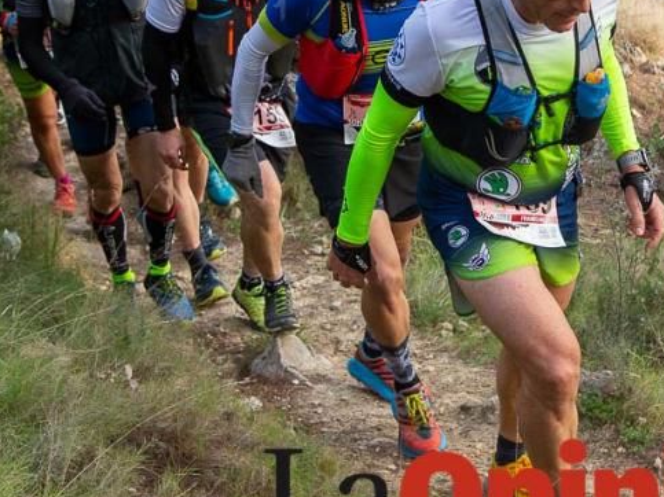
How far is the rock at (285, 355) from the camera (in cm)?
574.2
